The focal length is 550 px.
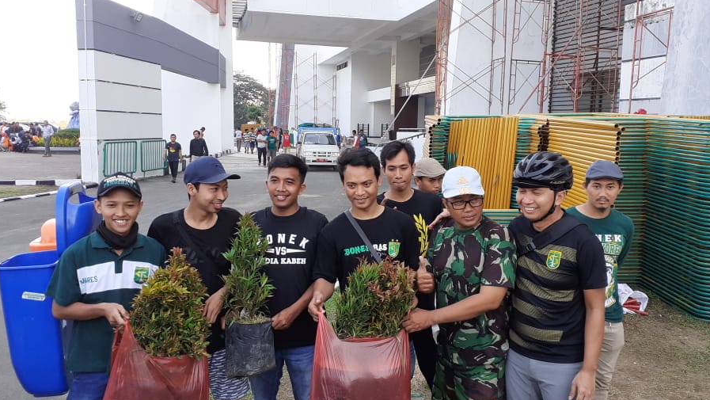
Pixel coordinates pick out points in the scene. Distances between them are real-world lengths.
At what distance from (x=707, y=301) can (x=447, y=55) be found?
15.5m

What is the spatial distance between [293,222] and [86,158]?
16.3 m

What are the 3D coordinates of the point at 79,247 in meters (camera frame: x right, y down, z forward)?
(-1.29, 0.22, 2.62)

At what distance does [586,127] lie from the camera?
22.2 feet

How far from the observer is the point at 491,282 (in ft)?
7.83

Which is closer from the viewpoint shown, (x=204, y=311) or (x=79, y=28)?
(x=204, y=311)

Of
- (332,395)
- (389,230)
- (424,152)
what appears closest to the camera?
(332,395)

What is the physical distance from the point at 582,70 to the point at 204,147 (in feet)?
43.0

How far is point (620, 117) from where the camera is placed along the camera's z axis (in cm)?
758

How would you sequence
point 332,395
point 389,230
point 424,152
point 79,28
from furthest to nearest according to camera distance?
point 79,28, point 424,152, point 389,230, point 332,395

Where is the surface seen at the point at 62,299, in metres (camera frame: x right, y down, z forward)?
(-1.34, 0.46, 2.56)

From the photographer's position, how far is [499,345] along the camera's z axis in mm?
2528

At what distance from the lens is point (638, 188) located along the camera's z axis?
6688mm

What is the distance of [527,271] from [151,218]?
9.79 meters

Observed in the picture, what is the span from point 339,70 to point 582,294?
44722 mm

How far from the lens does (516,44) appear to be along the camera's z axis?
1898 cm

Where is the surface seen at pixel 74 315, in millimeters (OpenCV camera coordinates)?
(-1304, 537, 2583)

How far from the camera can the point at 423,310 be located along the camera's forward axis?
252 centimetres

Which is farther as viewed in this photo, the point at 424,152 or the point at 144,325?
the point at 424,152

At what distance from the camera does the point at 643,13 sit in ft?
39.1

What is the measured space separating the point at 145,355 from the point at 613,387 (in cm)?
370

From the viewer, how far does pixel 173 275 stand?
7.93 ft
